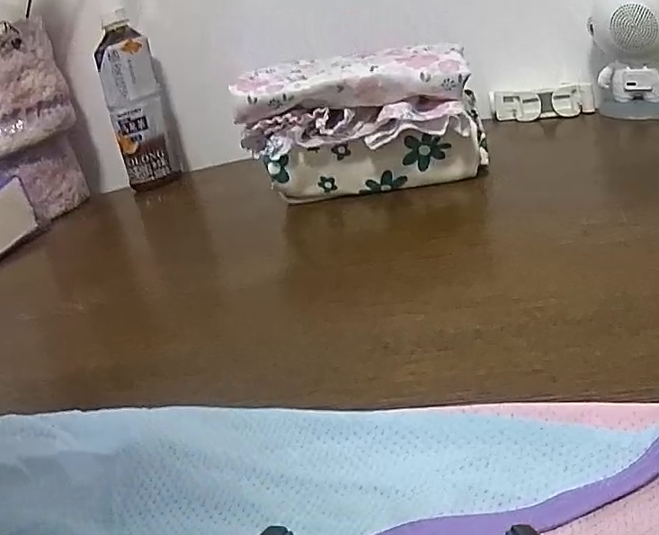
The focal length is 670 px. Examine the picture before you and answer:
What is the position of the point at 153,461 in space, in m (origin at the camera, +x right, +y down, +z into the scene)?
(-0.065, 0.068, 0.230)

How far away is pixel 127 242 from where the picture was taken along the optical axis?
0.566 m

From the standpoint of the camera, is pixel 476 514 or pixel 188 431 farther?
pixel 188 431

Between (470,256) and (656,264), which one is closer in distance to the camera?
(656,264)

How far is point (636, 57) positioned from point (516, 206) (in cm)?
29.5

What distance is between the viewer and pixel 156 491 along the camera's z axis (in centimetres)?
21.7

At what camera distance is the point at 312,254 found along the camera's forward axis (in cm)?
42.6

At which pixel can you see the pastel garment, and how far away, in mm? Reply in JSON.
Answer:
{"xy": [186, 479], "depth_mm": 221}

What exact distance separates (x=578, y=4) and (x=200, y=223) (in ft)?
1.451

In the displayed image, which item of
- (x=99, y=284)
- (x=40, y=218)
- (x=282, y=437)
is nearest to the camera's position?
(x=282, y=437)

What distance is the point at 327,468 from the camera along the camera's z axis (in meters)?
0.221

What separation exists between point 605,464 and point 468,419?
2.02 inches

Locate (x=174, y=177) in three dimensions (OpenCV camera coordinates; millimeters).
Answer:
(-178, -106, 758)

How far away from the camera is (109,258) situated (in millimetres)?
537

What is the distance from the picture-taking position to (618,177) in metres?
0.443

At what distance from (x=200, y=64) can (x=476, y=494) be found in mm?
666

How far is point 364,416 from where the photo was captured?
0.791 ft

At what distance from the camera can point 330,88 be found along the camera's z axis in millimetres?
476
